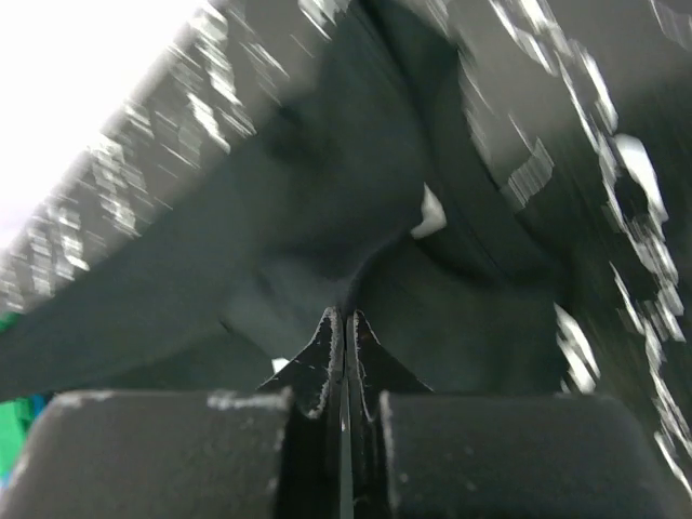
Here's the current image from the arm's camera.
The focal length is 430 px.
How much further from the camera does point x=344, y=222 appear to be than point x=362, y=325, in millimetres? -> Around 158 millimeters
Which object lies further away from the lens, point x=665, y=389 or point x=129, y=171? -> Point x=129, y=171
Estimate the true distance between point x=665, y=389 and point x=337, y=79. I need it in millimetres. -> Around 248 millimeters
